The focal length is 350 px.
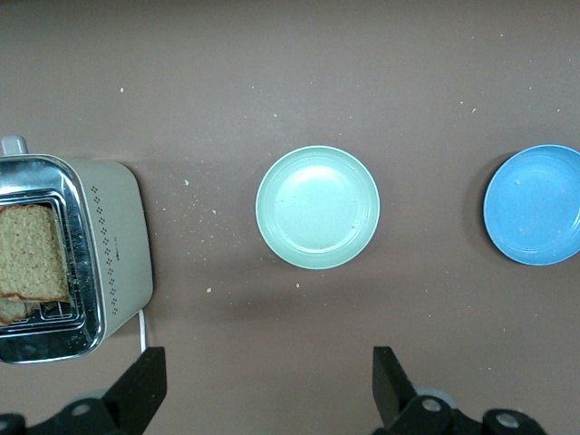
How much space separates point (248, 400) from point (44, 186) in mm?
474

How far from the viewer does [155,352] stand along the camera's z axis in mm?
141

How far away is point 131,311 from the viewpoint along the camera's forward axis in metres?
0.514

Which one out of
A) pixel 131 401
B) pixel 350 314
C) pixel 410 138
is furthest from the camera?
pixel 350 314

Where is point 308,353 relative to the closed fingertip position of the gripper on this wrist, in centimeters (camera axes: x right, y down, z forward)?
(3.8, 17.1, 45.3)

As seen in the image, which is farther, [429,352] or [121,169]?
[429,352]

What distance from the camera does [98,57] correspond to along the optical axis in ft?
1.804

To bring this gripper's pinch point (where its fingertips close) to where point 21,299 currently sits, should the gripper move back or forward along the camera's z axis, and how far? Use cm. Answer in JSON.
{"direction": "forward", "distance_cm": 21.7}

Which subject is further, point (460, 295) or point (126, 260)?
point (460, 295)

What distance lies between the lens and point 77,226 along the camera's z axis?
405mm

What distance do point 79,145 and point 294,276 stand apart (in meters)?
0.415

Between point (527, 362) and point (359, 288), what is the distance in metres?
0.338

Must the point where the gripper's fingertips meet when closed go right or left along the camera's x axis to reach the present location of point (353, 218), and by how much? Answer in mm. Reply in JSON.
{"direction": "right", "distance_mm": 111}

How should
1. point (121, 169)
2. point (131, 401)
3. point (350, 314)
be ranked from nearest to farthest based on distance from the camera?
point (131, 401)
point (121, 169)
point (350, 314)

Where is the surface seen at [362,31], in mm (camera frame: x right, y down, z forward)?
(111, -301, 551)

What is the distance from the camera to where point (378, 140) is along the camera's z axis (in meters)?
0.573

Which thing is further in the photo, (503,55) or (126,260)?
(503,55)

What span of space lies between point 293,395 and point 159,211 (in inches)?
15.71

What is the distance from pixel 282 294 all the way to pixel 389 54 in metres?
0.430

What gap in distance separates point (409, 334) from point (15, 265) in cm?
57.7

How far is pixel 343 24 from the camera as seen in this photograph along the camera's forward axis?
54.9cm

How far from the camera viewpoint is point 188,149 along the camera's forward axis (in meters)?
0.570

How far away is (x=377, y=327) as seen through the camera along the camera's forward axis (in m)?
0.613

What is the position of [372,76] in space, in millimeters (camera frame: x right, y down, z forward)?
(128, -232, 560)

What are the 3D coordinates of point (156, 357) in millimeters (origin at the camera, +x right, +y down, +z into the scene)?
(-55, 54, 140)

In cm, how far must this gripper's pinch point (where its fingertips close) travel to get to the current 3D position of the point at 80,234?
34.3

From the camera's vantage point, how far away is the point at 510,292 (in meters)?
0.607
